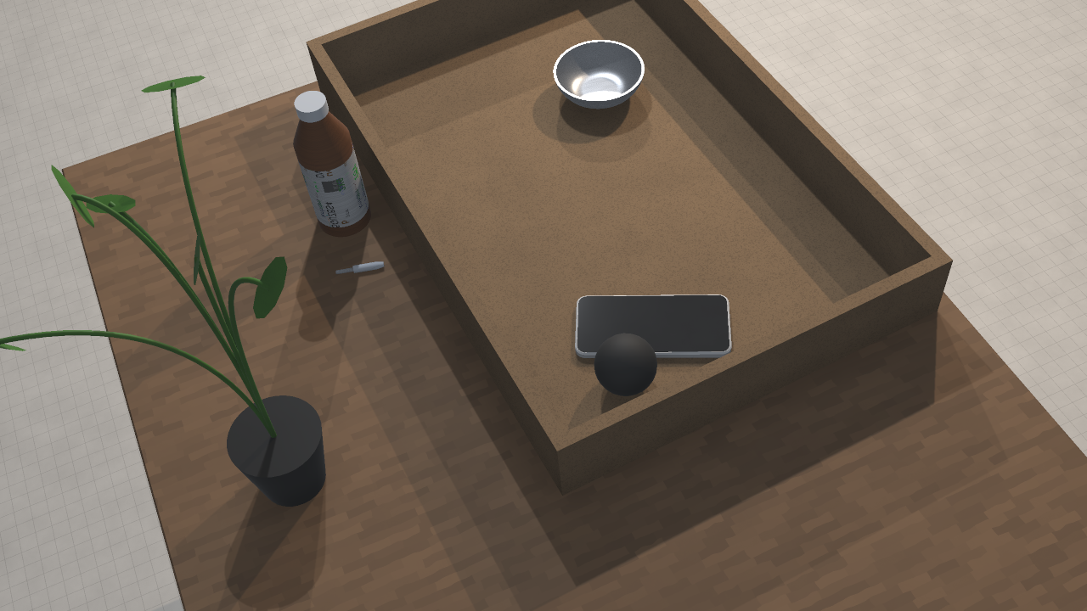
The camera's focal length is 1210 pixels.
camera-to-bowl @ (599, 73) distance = 1.36 metres
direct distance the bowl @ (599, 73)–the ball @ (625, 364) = 0.44 metres
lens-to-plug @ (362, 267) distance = 1.21 metres
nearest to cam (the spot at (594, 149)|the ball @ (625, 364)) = the ball @ (625, 364)
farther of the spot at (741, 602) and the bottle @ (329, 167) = the bottle @ (329, 167)
